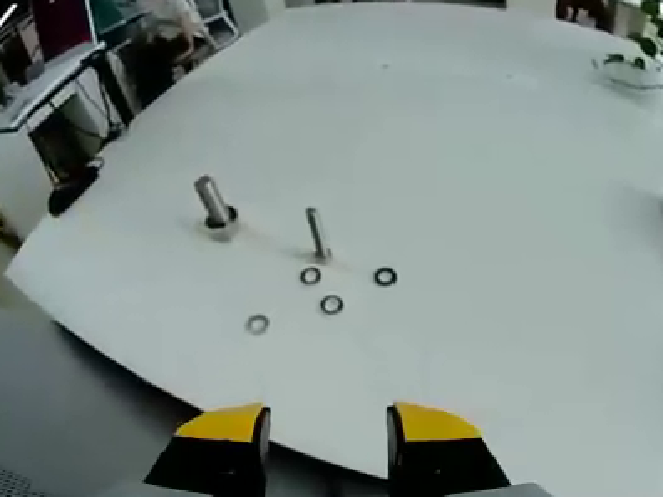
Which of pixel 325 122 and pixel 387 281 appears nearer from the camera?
pixel 387 281

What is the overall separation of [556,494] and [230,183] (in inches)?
17.37

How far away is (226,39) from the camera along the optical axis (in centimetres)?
203.6

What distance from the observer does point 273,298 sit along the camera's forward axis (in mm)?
295

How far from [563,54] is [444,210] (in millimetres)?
607

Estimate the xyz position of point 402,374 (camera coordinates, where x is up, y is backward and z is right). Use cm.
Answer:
(-8.8, -23.7, 5.1)

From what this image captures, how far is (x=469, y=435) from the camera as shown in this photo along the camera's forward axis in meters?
0.083

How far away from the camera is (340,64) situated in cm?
59.5

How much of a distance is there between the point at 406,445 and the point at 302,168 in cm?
35.6

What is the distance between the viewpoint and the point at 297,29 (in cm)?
82.0

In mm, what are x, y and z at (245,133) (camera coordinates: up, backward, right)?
(166, -480, -122)

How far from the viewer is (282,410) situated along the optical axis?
0.761 ft

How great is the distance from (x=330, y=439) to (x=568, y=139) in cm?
44.2

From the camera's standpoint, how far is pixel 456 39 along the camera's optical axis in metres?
0.635

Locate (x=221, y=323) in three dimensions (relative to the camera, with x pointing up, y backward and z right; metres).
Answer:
(-0.064, -0.286, -0.092)

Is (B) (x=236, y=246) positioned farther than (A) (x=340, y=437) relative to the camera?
Yes

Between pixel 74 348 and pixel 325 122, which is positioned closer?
pixel 74 348

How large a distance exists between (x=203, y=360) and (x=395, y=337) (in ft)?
0.507

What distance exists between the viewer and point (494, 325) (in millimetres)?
247

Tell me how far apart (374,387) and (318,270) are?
11.4 cm

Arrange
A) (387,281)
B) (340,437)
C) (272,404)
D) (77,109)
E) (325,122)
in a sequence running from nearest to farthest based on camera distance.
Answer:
1. (340,437)
2. (272,404)
3. (387,281)
4. (325,122)
5. (77,109)

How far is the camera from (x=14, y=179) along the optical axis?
1.488 metres

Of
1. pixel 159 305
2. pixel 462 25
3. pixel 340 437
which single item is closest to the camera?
pixel 340 437
